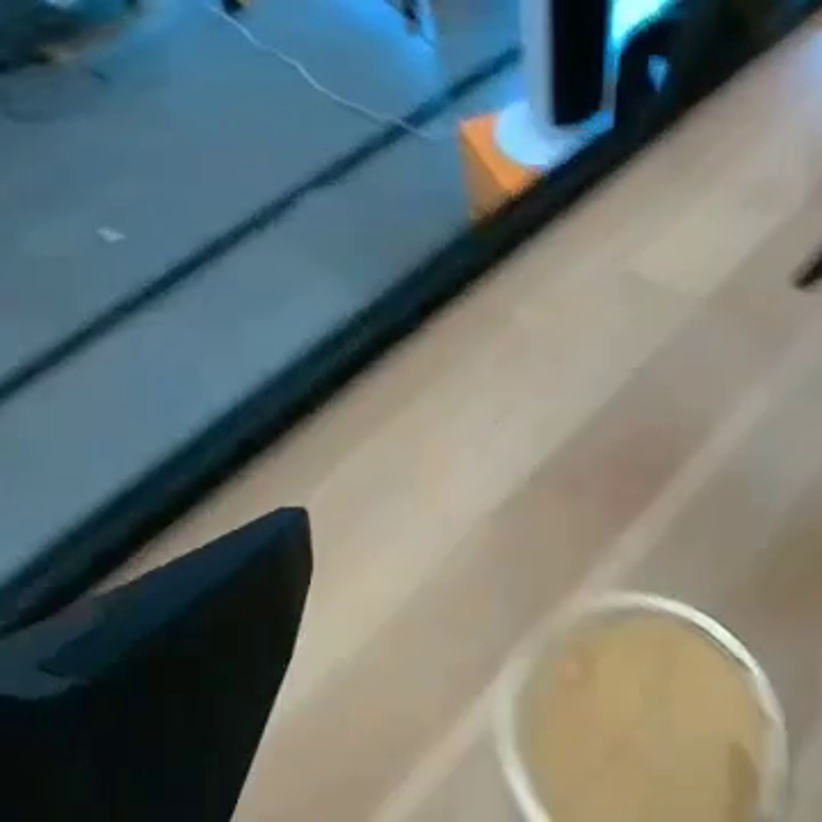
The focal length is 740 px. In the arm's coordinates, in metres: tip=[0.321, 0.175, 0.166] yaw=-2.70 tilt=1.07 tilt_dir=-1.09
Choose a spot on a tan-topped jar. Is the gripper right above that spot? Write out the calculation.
Tan-topped jar: at (642, 708)
Where the gripper would land: (571, 708)
Gap right in the image ≈ 0.015 m
Gap up in the image ≈ -0.001 m
Image right, in the arm's axes = (cos(yaw), sin(yaw)) = (cos(-2.70), sin(-2.70)) = (-0.904, -0.427)
Image up, in the arm's axes = (-sin(yaw), cos(yaw)) = (0.427, -0.904)
Move = gap right · image right + gap up · image up = 0.015 · (-0.904, -0.427) + (-0.001) · (0.427, -0.904) = (-0.014, -0.006) m
New position = tip + move = (0.321, 0.175) + (-0.014, -0.006) = (0.307, 0.169) m
Length of the move = √((-0.014)² + (-0.006)²) = 0.015 m
Lined up (within 0.02 m)? 0.015 < 0.02, so yes
